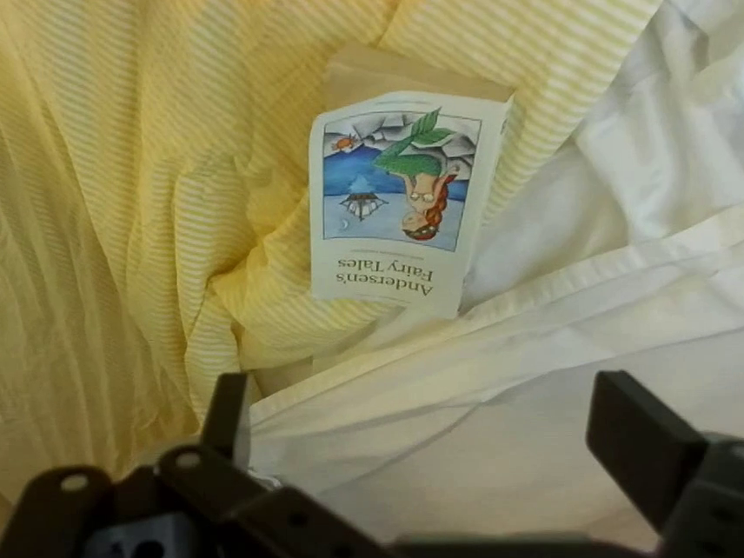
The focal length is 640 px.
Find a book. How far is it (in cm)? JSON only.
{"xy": [407, 144], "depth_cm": 43.3}
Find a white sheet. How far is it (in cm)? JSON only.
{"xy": [669, 189], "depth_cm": 40.5}
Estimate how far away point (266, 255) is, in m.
0.59
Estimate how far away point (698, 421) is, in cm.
48.1
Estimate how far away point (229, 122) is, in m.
0.53
